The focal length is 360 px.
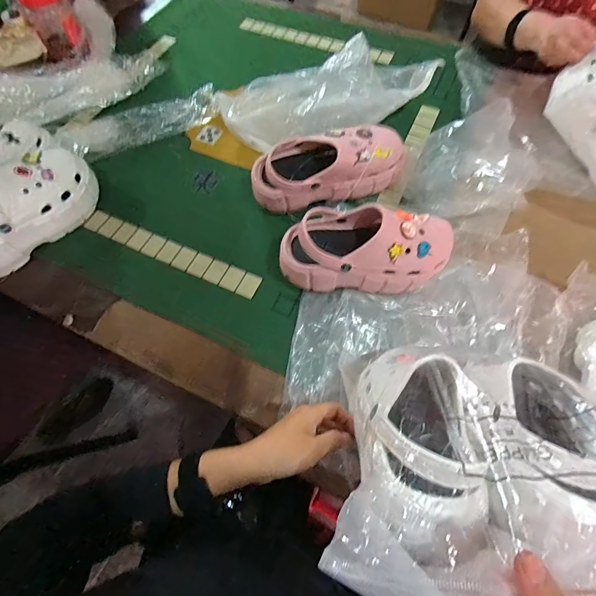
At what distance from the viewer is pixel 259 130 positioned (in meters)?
0.672

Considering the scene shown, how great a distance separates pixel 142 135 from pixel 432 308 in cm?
62.1

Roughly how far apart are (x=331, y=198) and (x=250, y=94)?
0.256 m

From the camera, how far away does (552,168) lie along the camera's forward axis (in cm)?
64.8

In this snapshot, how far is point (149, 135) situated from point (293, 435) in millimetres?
627

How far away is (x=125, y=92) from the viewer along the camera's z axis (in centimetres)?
73.9

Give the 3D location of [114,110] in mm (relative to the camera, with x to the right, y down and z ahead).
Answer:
(-372, -381, 721)

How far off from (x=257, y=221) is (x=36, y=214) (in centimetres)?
33.8

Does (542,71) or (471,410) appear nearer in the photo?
(471,410)

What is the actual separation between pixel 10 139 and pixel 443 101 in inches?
31.50

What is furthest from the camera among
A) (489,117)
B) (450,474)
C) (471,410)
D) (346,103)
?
(346,103)

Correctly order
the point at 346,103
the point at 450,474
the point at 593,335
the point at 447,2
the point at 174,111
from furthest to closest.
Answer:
the point at 447,2, the point at 174,111, the point at 346,103, the point at 593,335, the point at 450,474

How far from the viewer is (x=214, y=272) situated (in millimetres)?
575

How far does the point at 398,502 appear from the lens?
0.812 ft

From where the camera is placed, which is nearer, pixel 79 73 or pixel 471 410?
pixel 471 410

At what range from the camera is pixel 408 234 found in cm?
48.9

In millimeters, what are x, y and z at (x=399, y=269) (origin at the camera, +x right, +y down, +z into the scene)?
(143, -41, 504)

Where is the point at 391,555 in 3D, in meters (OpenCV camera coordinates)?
(0.061, 0.168, 0.232)

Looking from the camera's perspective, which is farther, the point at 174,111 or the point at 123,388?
the point at 123,388

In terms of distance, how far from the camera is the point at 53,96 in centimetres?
70.5

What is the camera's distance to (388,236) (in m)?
0.475

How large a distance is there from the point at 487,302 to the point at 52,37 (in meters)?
1.020

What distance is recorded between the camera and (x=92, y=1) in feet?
2.701
